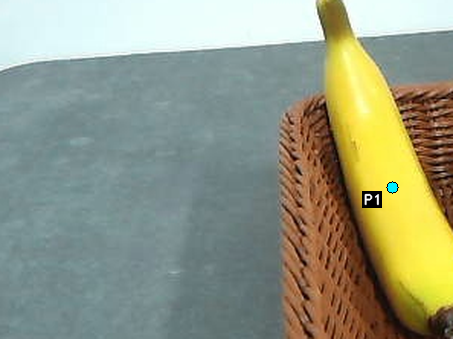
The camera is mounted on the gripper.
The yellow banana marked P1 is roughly 37 millimetres across.
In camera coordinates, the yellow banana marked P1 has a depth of 316 millimetres.
